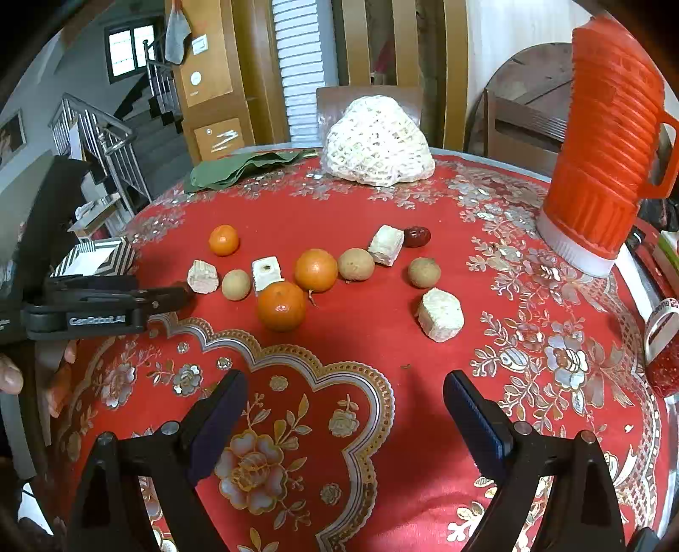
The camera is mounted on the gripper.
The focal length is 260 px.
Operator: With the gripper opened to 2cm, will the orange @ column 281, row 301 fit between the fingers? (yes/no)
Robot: no
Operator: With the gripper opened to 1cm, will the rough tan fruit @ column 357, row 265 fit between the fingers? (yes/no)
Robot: no
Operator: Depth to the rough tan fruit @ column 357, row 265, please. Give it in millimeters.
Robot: 195mm
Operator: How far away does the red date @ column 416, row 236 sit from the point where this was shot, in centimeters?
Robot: 22.4cm
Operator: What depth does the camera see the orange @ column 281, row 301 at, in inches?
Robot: 6.6in
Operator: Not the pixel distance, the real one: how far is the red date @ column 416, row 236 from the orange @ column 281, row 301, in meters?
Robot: 0.134m
